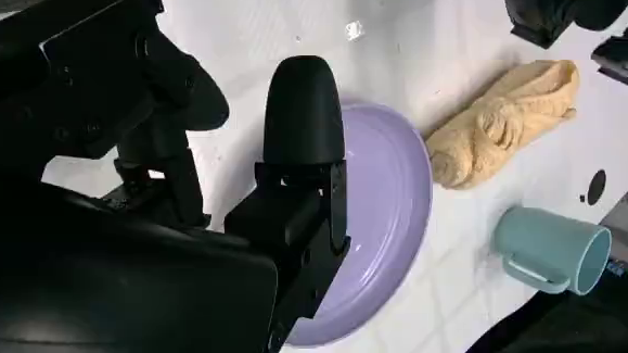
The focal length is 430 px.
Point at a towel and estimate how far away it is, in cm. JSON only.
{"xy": [487, 120], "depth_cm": 39.6}
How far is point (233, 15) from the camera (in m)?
0.285
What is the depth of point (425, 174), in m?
0.394
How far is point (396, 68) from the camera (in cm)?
38.1
